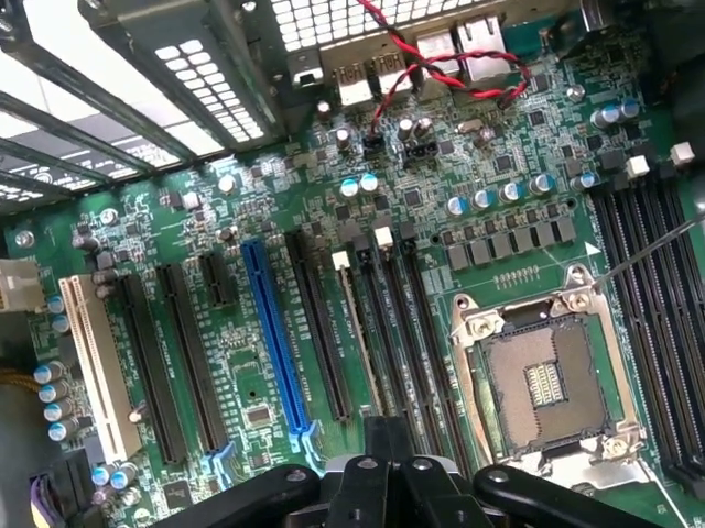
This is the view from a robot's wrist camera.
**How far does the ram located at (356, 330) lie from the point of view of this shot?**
8.0 inches

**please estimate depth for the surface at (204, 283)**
8.1 inches

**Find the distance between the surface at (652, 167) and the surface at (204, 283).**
8.2 inches

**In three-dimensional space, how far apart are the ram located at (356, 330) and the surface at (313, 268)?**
1.4 inches

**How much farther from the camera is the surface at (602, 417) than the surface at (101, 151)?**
1.5 inches

